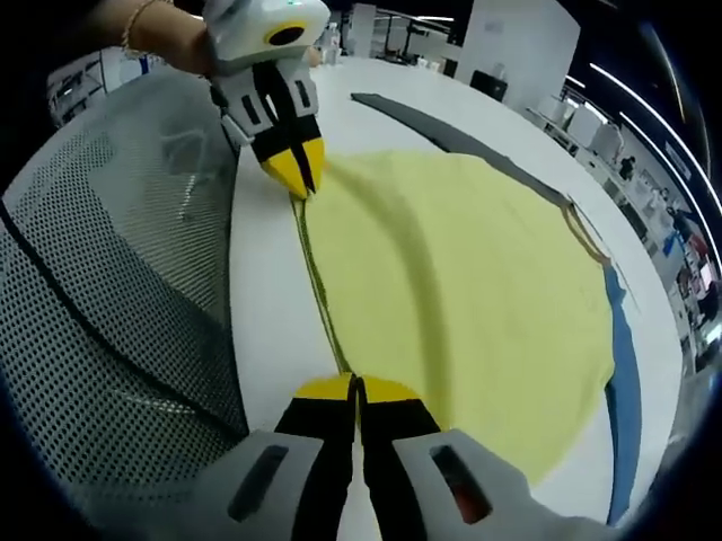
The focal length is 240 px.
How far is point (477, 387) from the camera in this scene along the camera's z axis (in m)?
0.124

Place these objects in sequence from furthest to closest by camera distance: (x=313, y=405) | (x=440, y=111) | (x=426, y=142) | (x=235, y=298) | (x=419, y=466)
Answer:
(x=440, y=111)
(x=426, y=142)
(x=235, y=298)
(x=313, y=405)
(x=419, y=466)

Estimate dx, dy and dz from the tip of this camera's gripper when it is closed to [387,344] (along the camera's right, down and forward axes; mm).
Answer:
(7, -11, 10)

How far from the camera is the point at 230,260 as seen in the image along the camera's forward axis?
160 mm

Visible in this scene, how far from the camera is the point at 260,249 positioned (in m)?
0.169

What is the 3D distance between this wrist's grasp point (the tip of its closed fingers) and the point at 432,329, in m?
0.044

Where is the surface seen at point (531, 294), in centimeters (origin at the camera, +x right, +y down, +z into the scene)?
(15.4, 2.1, 16.9)

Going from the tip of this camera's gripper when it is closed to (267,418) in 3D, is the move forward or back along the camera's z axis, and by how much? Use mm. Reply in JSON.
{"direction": "back", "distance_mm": 22}

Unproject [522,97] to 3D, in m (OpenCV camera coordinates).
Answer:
(1.849, -1.937, 1.629)

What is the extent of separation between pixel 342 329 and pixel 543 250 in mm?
232

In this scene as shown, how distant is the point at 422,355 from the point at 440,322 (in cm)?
2.6

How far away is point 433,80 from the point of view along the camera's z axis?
0.806 metres

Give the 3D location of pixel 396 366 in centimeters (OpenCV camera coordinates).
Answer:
(2.3, 5.6, 13.0)

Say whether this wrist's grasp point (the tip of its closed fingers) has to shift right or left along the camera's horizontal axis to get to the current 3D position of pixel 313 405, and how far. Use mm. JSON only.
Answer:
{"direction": "left", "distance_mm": 28}

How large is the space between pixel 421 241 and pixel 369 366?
107mm

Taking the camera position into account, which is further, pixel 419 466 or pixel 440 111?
pixel 440 111

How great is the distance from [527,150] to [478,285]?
51.1 cm

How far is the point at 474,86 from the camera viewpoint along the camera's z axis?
1852mm

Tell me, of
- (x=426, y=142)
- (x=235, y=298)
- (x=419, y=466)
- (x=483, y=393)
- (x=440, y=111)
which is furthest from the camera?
(x=440, y=111)

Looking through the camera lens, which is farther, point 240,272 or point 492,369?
point 240,272

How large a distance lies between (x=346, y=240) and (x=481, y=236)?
0.410 feet

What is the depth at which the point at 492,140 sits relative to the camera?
1.273 ft

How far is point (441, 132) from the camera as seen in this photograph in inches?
13.64

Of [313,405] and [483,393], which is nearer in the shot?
[313,405]

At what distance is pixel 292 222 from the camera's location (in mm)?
187

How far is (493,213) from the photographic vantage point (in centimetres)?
22.4

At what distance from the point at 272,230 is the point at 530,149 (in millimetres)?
641
